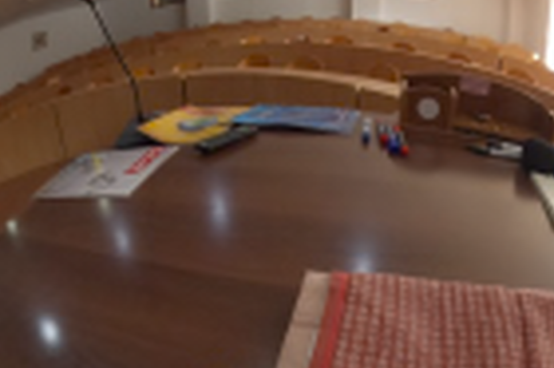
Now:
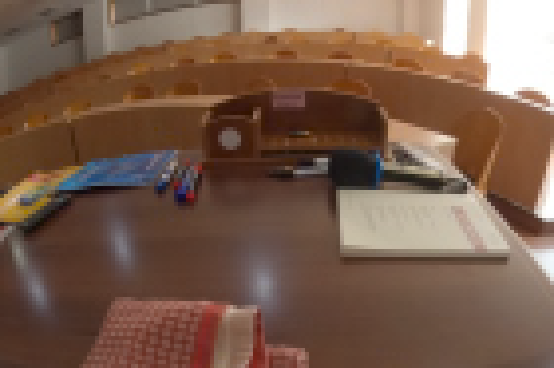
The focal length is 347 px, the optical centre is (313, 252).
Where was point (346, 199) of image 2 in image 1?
[542, 181]
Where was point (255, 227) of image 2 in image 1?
[479, 188]
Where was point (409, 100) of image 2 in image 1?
hidden
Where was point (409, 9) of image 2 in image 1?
[515, 20]
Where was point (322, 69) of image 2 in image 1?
[442, 66]
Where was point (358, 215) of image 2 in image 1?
out of view
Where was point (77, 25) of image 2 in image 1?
out of view
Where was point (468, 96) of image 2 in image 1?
out of view
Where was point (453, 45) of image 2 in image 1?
out of view
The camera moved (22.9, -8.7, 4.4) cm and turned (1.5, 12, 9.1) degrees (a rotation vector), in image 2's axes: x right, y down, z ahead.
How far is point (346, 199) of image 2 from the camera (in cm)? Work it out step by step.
Match in image 1: (542, 181)
Lens distortion: too large to triangulate
Depth ≈ 57.0 cm
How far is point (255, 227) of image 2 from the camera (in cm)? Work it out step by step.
Match in image 1: (479, 188)
Lens distortion: too large to triangulate
Depth ≈ 52.1 cm
